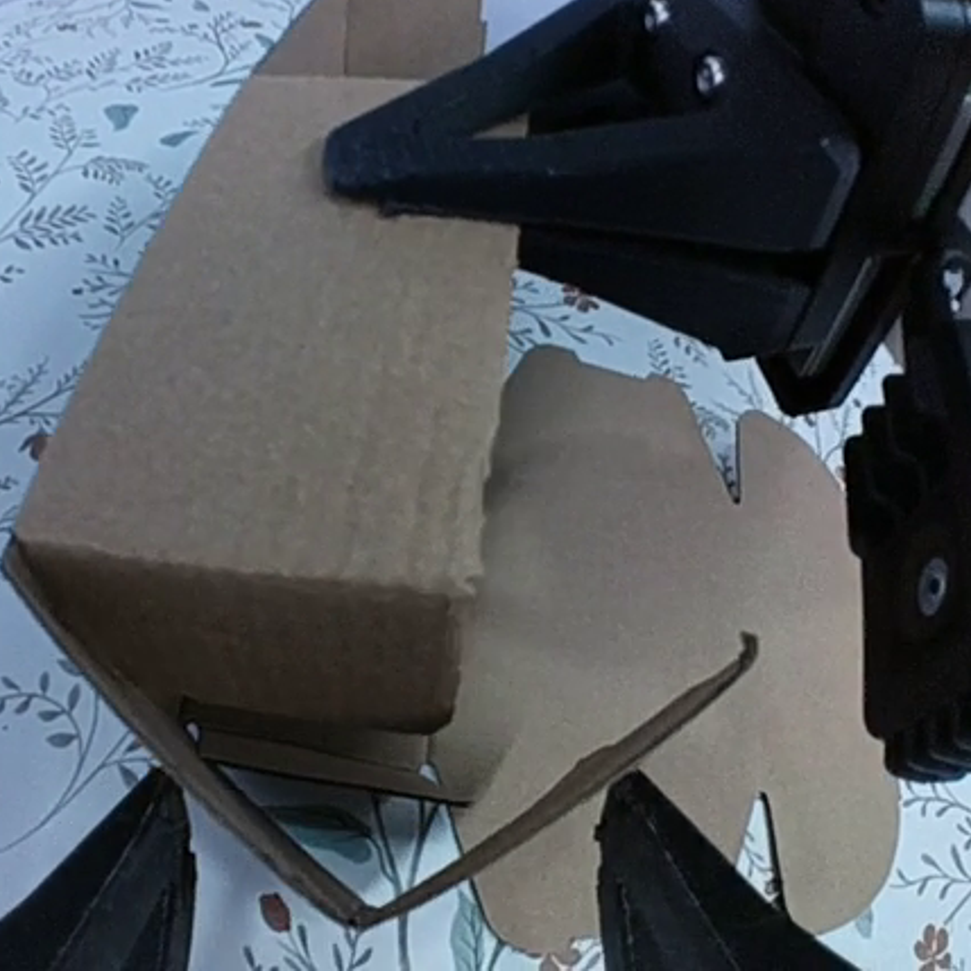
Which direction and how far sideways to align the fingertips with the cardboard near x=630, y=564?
right by 7.5 centimetres
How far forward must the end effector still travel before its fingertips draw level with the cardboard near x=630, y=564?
13.4 centimetres
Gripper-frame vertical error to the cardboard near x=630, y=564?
down by 5.6 centimetres
